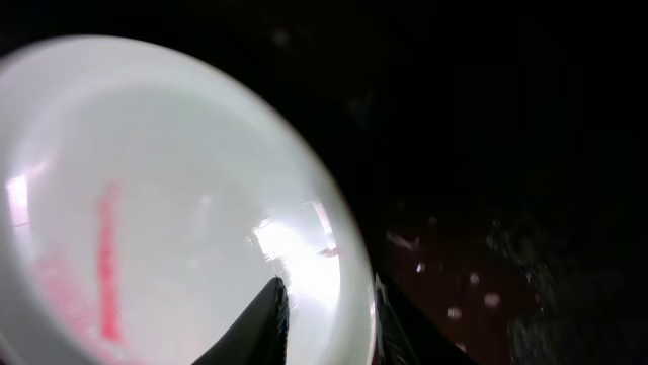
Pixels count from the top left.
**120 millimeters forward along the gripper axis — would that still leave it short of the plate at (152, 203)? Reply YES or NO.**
NO

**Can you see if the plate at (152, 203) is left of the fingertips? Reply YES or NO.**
YES

